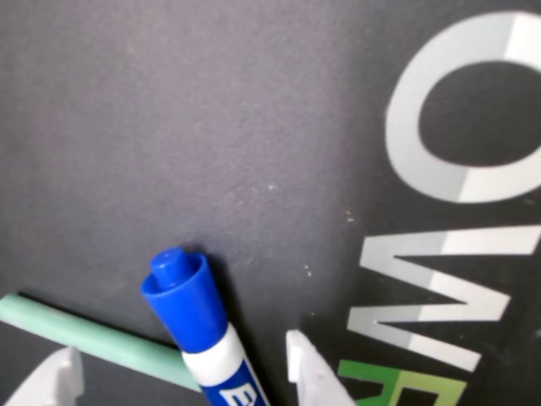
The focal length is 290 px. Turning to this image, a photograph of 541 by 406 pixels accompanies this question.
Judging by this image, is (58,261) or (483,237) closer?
(483,237)

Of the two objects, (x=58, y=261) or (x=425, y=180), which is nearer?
(x=425, y=180)

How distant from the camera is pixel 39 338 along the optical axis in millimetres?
120

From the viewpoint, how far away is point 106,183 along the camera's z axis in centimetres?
8.3

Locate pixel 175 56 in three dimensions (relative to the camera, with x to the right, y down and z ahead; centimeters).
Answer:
(-2.1, -3.4, 6.6)

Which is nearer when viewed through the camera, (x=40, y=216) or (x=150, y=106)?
(x=150, y=106)

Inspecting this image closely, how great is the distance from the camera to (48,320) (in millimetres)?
104

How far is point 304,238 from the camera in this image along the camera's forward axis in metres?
0.08

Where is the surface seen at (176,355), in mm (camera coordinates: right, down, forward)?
(-32, 52, 103)

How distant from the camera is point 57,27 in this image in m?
0.07

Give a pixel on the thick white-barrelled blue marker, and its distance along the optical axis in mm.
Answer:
(197, 326), 79 mm

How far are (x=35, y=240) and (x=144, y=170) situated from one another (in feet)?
0.17

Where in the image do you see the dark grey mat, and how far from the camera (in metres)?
(169,127), 0.073 metres

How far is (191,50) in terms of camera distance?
0.214 ft

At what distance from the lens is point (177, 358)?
0.10m

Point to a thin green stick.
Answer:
(93,335)

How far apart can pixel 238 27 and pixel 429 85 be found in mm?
41

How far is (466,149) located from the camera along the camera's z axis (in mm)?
64

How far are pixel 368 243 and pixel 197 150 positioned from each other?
5.0 centimetres

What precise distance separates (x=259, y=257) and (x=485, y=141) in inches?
2.40
